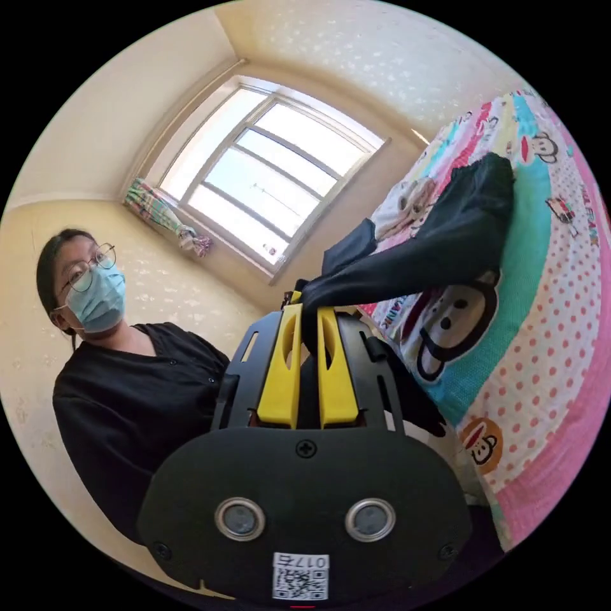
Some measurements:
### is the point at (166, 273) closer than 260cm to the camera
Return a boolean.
True

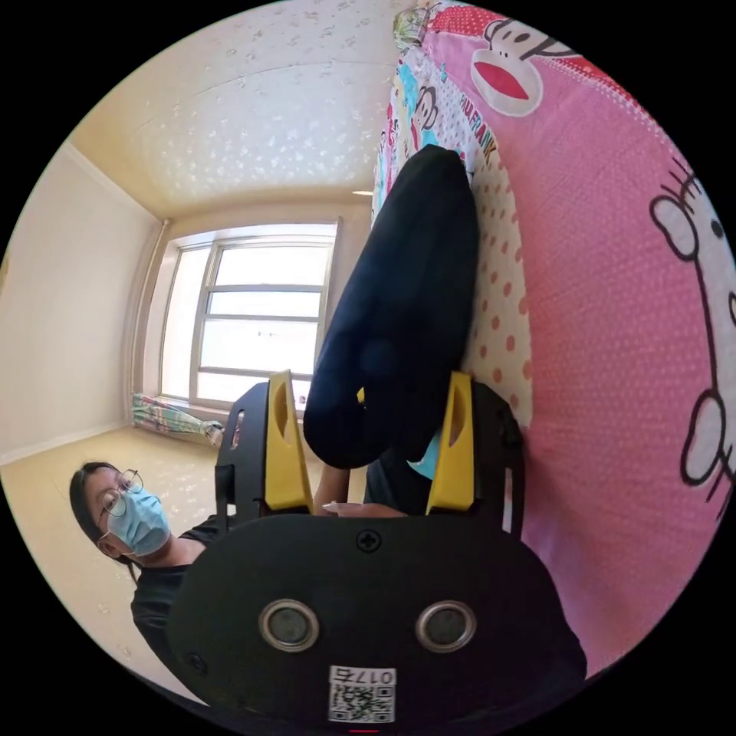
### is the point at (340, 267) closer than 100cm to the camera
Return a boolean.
False

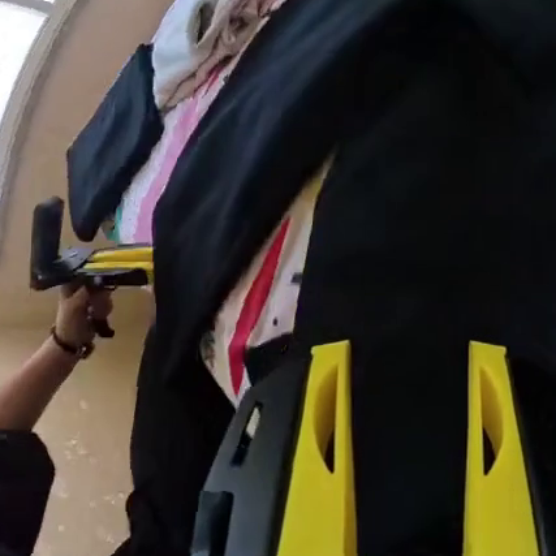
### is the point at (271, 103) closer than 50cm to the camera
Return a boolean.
True

